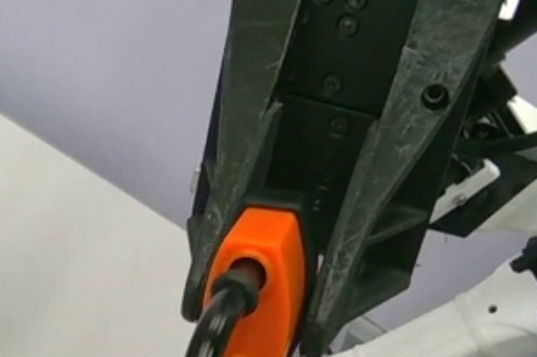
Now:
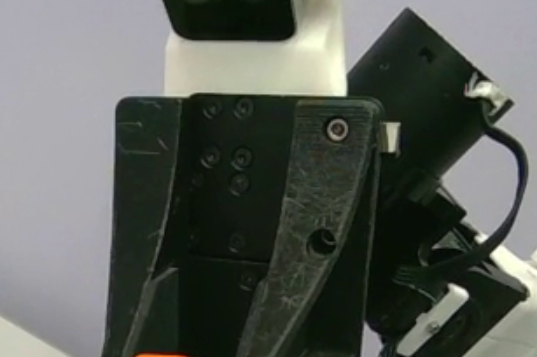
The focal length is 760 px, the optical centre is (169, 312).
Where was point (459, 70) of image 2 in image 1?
moved
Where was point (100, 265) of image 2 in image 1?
[128, 80]
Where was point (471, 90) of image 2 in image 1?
moved
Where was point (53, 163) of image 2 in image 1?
out of view
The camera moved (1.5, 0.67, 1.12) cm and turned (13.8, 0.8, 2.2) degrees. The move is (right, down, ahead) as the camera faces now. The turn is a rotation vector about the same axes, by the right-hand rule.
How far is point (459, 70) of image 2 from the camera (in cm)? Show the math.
In image 1: it moved, so can't triangulate
Estimated depth: about 27.2 cm
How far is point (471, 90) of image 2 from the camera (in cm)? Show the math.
In image 1: it moved, so can't triangulate
Estimated depth: about 27.4 cm
